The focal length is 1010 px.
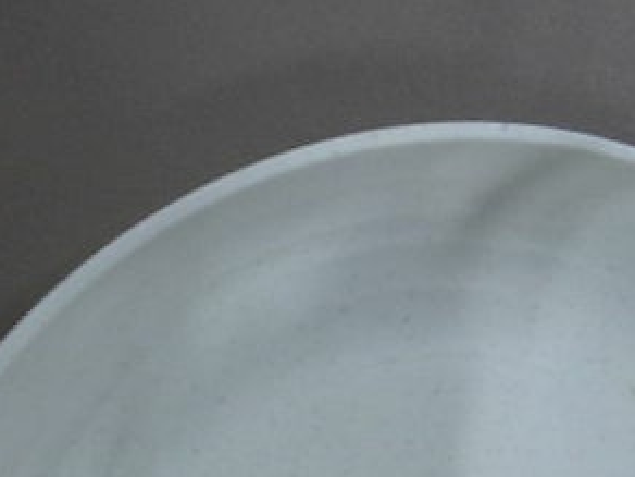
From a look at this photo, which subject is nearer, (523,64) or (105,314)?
(105,314)

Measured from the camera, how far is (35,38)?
0.169 metres

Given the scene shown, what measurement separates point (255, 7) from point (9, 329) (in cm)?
6.8

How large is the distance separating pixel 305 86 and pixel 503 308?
0.170 feet

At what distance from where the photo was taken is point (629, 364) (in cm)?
18.2

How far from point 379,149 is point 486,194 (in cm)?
2.1

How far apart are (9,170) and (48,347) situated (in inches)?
1.27

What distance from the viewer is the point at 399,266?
171mm

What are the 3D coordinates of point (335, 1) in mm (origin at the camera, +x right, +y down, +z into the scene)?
(3, -41, 179)

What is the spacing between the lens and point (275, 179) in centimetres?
15.7

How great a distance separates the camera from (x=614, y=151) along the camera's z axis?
0.163 m

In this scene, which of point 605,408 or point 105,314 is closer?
point 105,314

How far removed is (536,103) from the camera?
0.186 metres

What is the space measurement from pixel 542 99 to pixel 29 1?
0.091 metres

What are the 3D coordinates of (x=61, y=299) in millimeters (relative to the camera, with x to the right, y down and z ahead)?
(-39, 9, 154)

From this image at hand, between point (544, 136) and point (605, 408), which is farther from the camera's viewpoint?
point (605, 408)

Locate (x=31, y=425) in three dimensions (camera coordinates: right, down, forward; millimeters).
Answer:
(-44, 29, 156)

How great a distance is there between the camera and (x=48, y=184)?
169 millimetres

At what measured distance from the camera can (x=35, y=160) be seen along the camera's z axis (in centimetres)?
16.9

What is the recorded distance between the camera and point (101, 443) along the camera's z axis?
0.162 metres

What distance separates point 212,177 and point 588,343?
73 mm
